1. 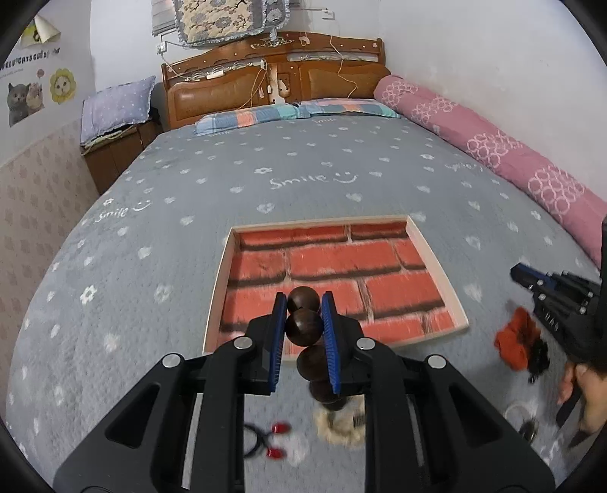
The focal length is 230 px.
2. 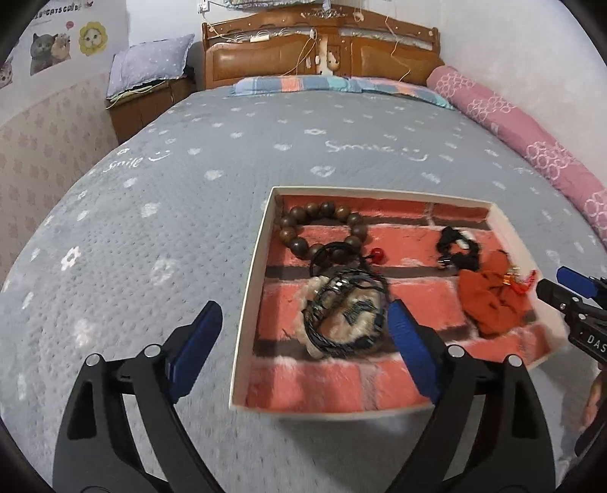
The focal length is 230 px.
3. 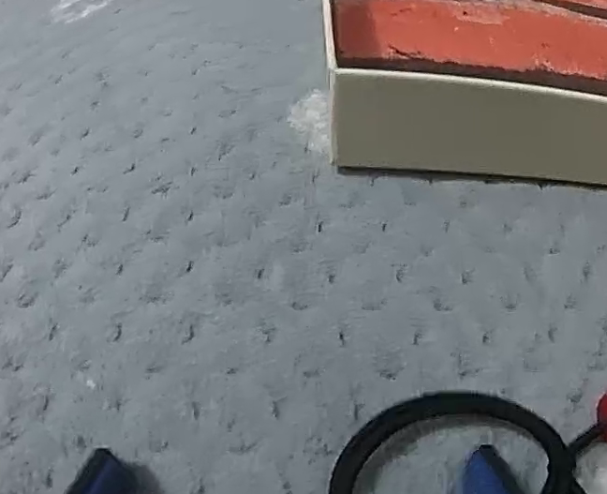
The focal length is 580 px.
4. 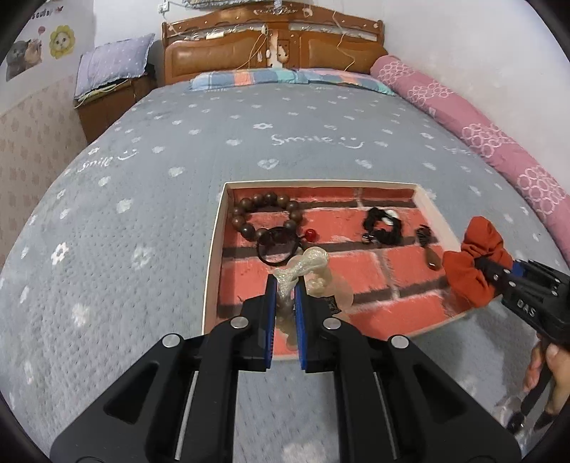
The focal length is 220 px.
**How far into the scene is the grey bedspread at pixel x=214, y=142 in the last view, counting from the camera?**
About 0.491 metres

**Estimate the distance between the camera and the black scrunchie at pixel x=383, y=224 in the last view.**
About 0.310 metres

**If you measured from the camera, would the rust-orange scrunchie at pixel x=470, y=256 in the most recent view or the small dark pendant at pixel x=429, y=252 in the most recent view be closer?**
The rust-orange scrunchie

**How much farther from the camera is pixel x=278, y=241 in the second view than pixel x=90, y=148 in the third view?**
0.076 metres

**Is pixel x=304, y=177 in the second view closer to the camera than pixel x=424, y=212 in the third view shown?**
Nope

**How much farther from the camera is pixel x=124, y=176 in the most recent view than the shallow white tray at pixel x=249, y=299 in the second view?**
0.213 metres

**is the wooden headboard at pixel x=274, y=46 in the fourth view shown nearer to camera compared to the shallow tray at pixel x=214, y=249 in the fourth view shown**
Nope

